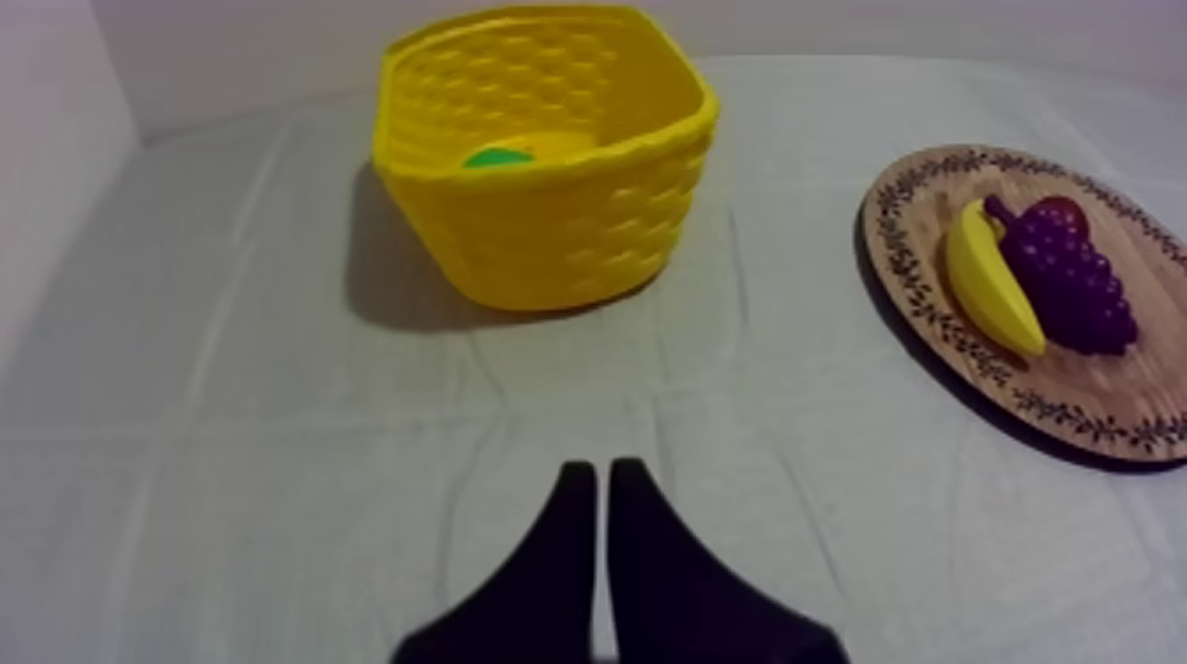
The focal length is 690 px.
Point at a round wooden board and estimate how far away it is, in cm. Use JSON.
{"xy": [1106, 401], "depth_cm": 32.9}
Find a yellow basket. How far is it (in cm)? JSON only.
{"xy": [562, 82], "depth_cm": 51.3}
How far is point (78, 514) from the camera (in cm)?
31.1
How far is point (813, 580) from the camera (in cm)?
28.3
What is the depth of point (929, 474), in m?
0.317
